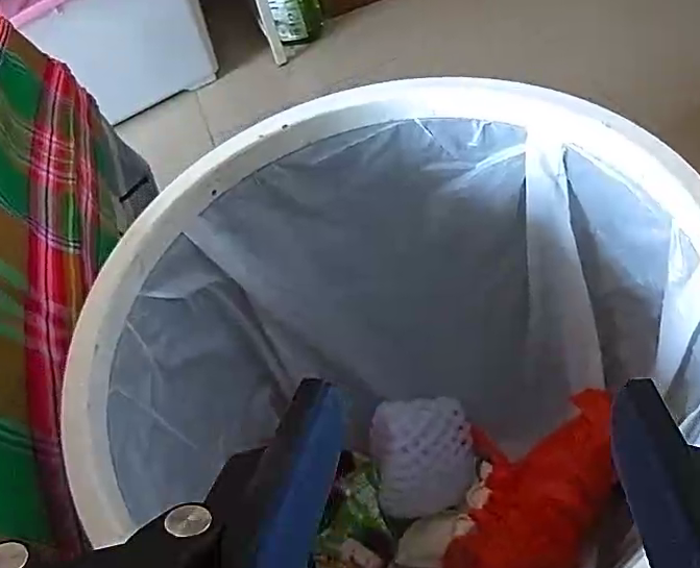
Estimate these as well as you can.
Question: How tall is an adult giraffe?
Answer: An adult giraffe is usually about 4 to 6 metres tall.

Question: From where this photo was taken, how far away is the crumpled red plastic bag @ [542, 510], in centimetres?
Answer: 24.8cm

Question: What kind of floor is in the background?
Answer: beige tiled floor

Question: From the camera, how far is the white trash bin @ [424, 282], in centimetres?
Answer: 31.8cm

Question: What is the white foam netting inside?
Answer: a lined trash bin

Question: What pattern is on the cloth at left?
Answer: plaid

